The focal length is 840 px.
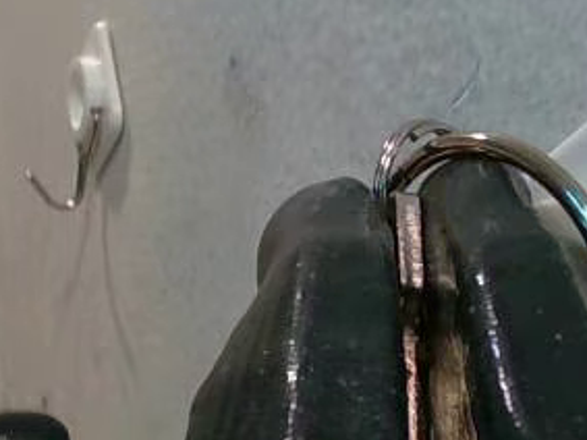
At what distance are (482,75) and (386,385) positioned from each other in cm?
6.6

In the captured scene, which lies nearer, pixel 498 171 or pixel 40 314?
pixel 498 171

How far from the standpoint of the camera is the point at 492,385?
0.065m

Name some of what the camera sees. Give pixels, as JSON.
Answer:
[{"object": "metal key ring", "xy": [554, 204]}]

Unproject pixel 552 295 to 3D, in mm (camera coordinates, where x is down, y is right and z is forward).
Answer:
(7, 24, 77)

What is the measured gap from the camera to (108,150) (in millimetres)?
277

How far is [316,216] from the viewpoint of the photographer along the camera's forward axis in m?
0.088

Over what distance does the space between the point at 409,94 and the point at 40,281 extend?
28.0 centimetres

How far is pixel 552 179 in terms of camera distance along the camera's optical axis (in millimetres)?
95

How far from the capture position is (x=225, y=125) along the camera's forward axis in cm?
19.8

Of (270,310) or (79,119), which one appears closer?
(270,310)

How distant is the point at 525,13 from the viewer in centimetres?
10.9

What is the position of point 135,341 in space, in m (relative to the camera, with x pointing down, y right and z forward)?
(0.037, -0.048, 0.264)

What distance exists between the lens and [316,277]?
0.072 meters

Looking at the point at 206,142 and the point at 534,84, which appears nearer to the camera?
the point at 534,84

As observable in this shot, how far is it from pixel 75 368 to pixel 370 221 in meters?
0.265

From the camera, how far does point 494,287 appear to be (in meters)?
0.076

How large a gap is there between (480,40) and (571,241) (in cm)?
3.7
